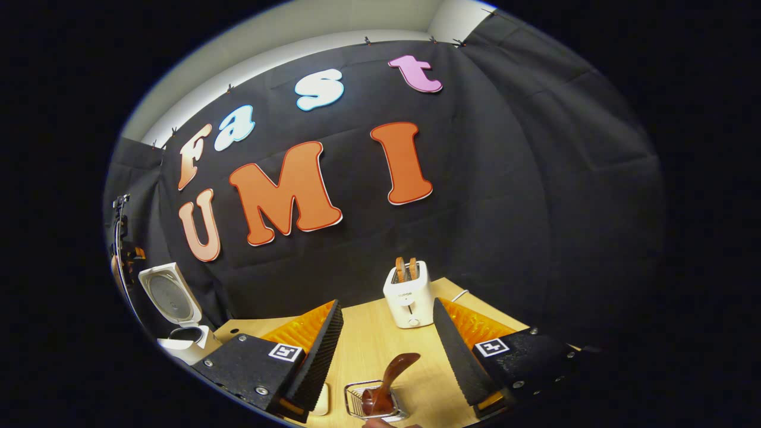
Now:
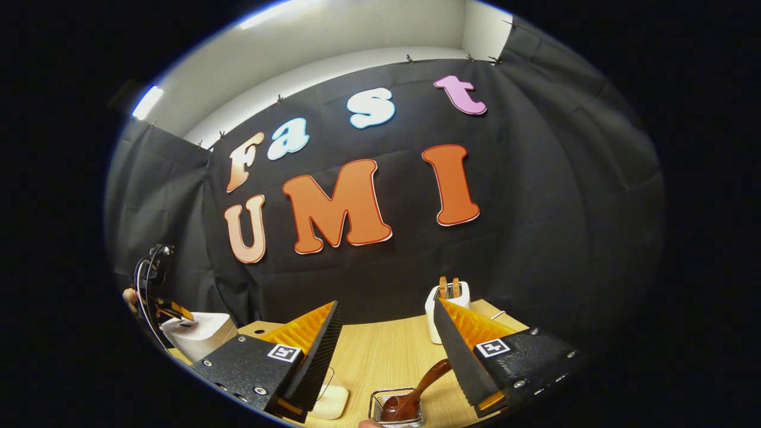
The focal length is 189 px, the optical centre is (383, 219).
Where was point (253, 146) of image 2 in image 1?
[201, 139]
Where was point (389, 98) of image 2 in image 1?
[338, 79]
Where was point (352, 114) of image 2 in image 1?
[299, 97]
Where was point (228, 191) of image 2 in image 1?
[180, 189]
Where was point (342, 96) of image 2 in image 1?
[291, 79]
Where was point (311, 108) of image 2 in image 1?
[258, 94]
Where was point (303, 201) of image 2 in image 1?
[250, 191]
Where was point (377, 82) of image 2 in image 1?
[329, 63]
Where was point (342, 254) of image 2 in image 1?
[294, 241]
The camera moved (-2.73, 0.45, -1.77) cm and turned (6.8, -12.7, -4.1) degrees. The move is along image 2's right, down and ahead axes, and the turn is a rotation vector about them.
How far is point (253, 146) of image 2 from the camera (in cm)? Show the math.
Match in image 1: (201, 139)
Lens distortion: too large to triangulate
Depth by eye: about 75.0 cm
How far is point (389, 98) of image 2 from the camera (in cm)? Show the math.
Match in image 1: (338, 79)
Lens distortion: too large to triangulate
Depth by eye: about 63.9 cm
